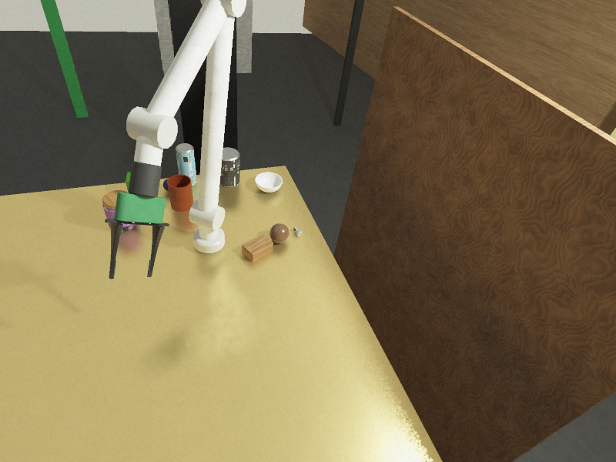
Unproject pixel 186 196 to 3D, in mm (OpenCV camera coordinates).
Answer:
(-356, -101, 1150)

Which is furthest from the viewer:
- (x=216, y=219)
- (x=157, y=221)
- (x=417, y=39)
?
(x=417, y=39)

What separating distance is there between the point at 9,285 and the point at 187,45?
70.1 centimetres

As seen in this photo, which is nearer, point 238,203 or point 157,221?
point 157,221

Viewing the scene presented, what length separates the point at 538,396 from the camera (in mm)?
884

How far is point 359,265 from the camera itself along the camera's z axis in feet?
5.434

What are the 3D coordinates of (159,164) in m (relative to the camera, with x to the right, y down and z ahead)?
(-0.291, -0.131, 0.768)

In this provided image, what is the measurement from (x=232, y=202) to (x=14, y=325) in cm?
63.0

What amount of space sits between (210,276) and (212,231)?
0.120 meters

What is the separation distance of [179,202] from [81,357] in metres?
0.493

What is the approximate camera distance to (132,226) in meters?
1.093

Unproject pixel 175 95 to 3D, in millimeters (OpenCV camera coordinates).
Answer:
(-253, -260, 749)

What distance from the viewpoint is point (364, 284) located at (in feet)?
5.369

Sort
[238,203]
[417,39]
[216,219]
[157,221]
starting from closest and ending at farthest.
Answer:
[157,221], [216,219], [417,39], [238,203]

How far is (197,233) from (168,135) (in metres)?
0.366

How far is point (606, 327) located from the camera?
716mm

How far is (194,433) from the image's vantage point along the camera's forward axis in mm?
740

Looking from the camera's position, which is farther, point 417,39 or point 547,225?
point 417,39

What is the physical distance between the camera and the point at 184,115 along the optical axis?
7.392ft

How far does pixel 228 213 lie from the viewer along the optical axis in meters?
1.196

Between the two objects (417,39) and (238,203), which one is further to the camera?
(238,203)

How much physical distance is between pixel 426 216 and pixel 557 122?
18.61 inches

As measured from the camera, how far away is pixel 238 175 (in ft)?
4.193
